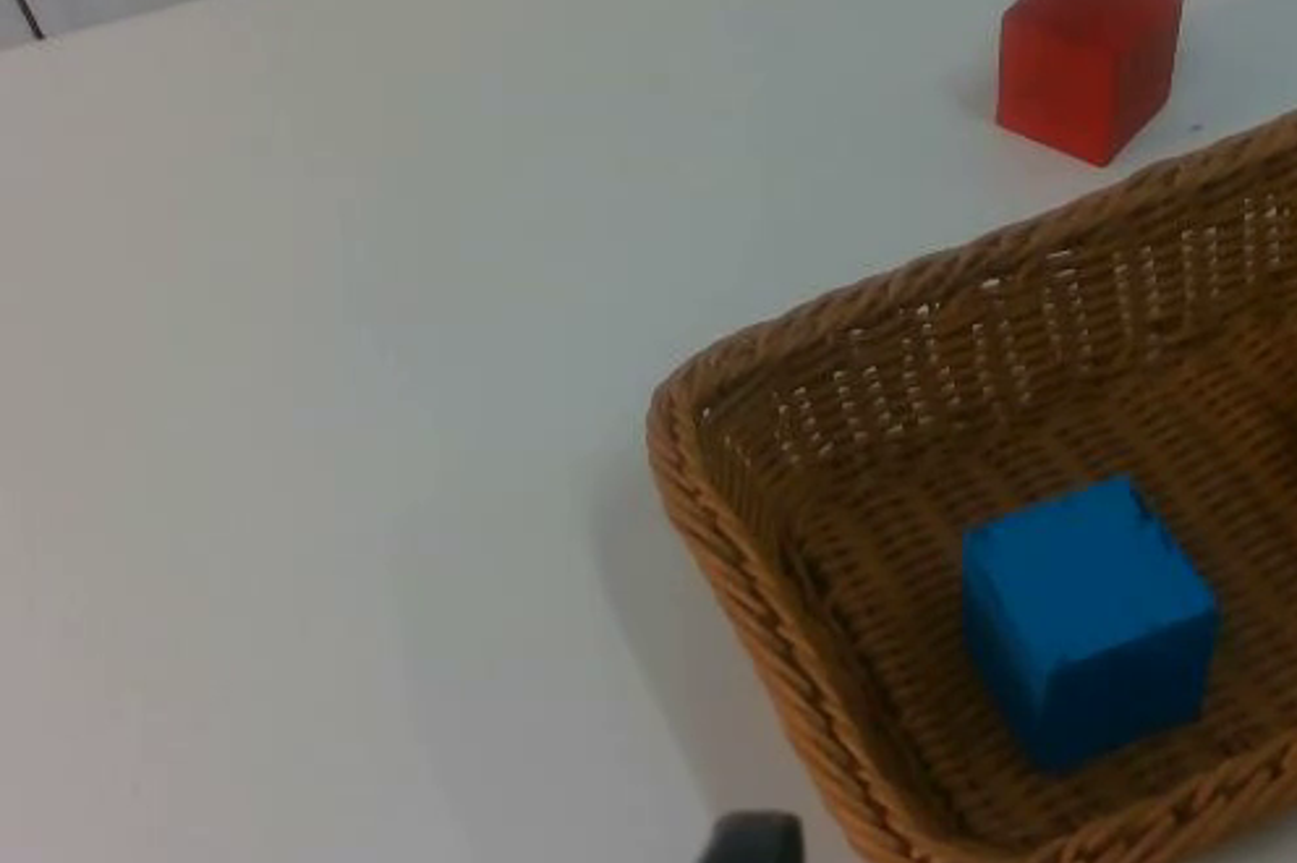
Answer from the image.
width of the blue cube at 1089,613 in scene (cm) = 6.5
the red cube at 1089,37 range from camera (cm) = 56.9
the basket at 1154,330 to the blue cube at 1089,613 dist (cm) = 14.7
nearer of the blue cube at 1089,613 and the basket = blue cube
